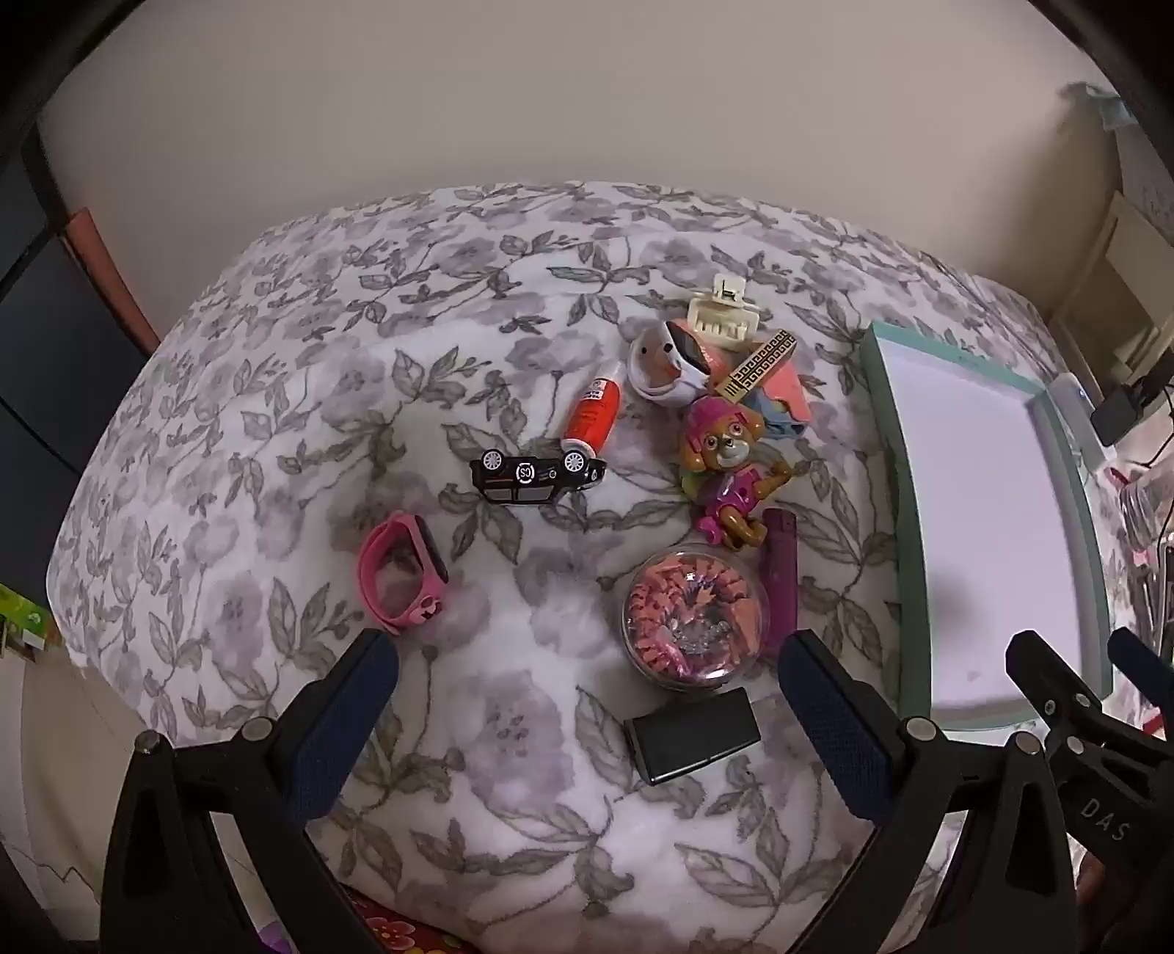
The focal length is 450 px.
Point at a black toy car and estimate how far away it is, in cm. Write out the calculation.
Pixel: (503, 478)
Endpoints: (472, 476), (602, 476)
Size in the image = 602 - 472 = 130 px
True size ≈ 7.0 cm
Depth = focal length × true size / size in the image = 450 × 7.0 / 130 = 24.2 cm
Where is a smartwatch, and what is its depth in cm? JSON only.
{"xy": [401, 528], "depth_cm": 24.3}
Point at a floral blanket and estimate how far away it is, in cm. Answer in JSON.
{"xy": [332, 389], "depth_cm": 31.2}
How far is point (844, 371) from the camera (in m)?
0.30
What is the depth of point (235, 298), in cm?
43.2
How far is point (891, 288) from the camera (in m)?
0.35
